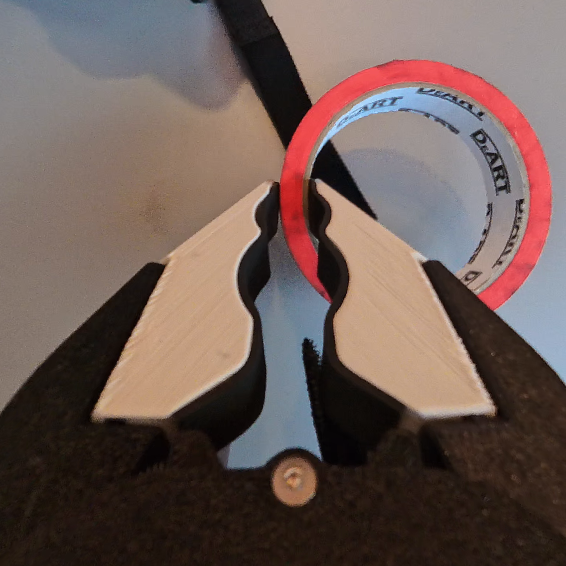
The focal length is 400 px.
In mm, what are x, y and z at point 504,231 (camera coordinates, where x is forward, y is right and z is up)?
(145, 83, 21)

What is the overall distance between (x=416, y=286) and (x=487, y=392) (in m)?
0.026

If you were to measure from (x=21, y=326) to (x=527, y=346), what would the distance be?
190 millimetres

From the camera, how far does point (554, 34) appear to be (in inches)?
7.63

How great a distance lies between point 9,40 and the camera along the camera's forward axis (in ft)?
0.579

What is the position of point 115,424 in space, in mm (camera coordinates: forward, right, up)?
(68, -26, -21)

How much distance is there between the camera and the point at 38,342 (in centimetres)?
18.3

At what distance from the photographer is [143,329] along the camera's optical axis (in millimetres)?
81

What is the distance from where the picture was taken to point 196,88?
183 mm

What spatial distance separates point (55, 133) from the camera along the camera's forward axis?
180 mm

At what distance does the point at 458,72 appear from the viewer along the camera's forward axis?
0.430ft

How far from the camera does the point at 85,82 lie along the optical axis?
17.9 cm

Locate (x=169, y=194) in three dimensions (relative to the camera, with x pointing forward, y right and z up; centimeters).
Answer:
(18.4, -5.2, 4.3)

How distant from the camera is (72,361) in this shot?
76 mm
